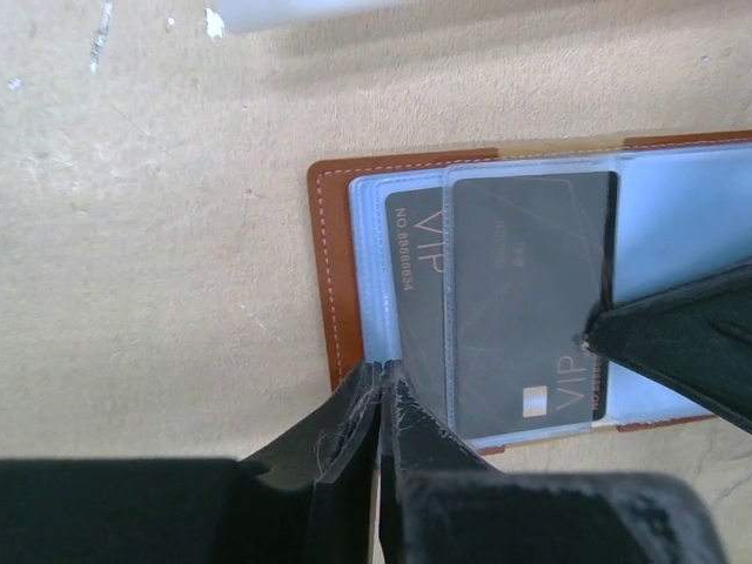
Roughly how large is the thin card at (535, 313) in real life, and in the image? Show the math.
Real span ≈ 8.9 cm
Edge pixels: (532, 176), (539, 428)
Span in the image = √((539 - 532)² + (428 - 176)²) = 252 px
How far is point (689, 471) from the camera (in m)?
0.201
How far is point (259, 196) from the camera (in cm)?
14.8
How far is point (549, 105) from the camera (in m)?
0.158
